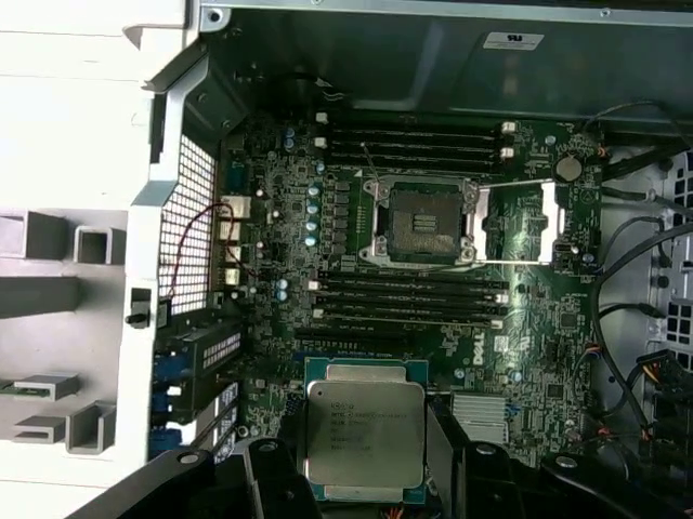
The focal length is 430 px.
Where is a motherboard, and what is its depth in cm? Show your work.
Position in the image: (434, 240)
Edge pixels: (219, 270), (587, 296)
Apparent span = sqrt((587 - 219)^2 + (296 - 270)^2) = 369 px
Real span ≈ 30.0 cm
Distance = focal length * real span / apparent span = 430 * 30.0 / 369 = 35.0 cm
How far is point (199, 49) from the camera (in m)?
0.22
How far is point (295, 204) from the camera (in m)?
0.36
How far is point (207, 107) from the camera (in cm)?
26.2
